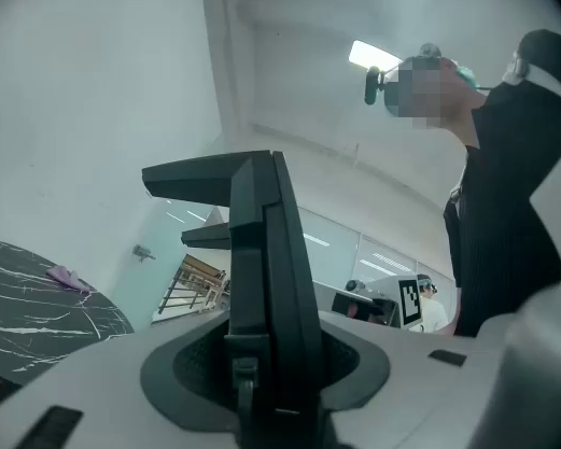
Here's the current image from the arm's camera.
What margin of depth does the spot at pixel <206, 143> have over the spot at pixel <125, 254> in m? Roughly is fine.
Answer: 0.5 meters
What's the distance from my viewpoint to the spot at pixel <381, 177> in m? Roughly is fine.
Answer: 2.4 meters
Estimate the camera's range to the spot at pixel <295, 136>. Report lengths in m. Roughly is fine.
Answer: 2.5 meters
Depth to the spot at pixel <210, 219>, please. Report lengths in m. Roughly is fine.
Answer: 2.1 meters
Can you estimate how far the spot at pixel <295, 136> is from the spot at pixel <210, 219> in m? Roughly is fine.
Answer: 1.9 meters
